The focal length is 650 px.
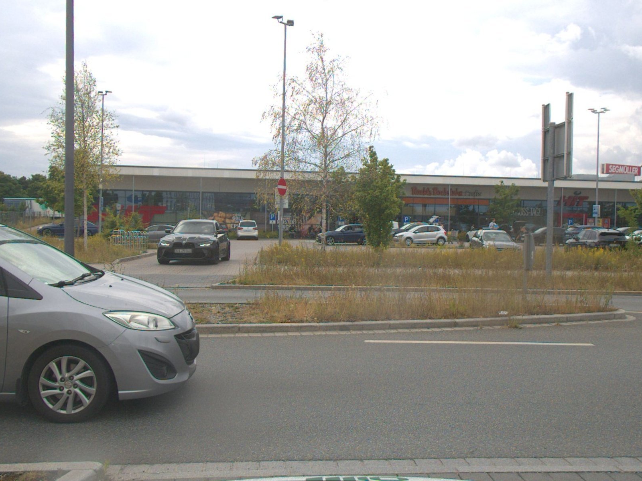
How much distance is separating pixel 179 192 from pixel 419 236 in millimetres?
30215

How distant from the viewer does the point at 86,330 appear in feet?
16.8

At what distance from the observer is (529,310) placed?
10.4m

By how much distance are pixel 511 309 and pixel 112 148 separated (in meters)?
18.0

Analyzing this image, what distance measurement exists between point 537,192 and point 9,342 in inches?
2929

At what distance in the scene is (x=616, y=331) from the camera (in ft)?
31.1

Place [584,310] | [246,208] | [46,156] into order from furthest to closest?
[246,208], [46,156], [584,310]

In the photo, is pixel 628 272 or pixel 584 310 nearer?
pixel 584 310

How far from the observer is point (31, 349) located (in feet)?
16.5

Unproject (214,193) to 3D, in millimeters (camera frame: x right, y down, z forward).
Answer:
(-11168, -4765, 67907)

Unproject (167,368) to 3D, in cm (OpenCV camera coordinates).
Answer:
(-160, 128, 679)

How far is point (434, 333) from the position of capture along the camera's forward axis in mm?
9010

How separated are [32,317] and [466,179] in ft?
215

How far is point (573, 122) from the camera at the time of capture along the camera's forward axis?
1624 cm

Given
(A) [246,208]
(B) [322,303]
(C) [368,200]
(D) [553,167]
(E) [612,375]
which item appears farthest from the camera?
(A) [246,208]

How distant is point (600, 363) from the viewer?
24.3ft

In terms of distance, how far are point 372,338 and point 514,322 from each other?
251 cm

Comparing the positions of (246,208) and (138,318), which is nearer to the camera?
(138,318)

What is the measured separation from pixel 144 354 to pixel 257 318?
4025mm

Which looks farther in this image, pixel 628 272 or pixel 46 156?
pixel 46 156

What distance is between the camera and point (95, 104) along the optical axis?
2376cm

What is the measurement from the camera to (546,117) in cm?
1814

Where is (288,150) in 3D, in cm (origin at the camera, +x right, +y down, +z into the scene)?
(-120, -313, 2369)
